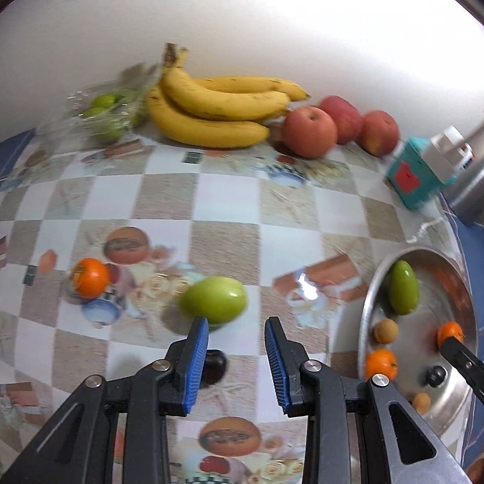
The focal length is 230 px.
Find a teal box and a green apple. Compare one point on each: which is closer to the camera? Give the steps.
Teal box: pixel (413, 178), depth ≈ 23.1 cm
Green apple: pixel (216, 298), depth ≈ 16.4 cm
Comparison: 16.4 < 23.1
Closer to the camera: green apple
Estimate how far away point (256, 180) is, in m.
0.25
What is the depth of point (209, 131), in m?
0.24
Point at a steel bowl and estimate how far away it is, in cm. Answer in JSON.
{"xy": [425, 261], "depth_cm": 20.8}
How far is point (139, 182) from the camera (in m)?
0.24
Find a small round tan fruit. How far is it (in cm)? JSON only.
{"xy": [386, 330], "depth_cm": 17.7}
